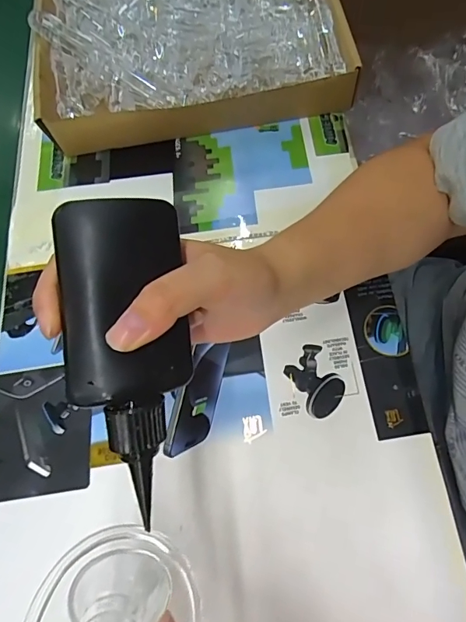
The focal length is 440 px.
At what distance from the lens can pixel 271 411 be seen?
0.348 m

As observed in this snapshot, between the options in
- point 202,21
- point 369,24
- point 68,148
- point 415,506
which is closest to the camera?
point 415,506

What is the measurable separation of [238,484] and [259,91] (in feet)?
1.078

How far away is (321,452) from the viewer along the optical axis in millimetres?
337

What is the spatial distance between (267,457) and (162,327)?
0.608ft

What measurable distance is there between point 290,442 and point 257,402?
3.8 cm

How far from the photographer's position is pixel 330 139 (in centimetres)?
41.6

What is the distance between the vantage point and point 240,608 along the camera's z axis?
0.312m

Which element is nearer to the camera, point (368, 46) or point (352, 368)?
point (352, 368)

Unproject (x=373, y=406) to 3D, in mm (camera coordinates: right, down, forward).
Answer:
(110, 72, 343)

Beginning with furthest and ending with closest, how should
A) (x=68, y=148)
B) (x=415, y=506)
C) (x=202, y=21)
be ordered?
(x=68, y=148) → (x=202, y=21) → (x=415, y=506)

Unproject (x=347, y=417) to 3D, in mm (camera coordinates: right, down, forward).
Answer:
(89, 80, 341)

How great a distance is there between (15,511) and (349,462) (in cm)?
24.5

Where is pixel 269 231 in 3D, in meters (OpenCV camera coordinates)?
(0.035, -0.074, 0.393)

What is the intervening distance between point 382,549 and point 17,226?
403 millimetres

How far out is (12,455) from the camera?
0.362m

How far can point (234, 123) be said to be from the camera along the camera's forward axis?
0.423 metres

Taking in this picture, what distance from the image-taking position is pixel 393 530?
31.6 centimetres

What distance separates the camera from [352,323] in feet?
1.180

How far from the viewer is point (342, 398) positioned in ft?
1.136

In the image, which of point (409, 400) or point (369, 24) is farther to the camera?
point (369, 24)

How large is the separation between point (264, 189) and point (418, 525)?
0.974ft

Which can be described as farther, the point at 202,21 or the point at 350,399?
the point at 202,21
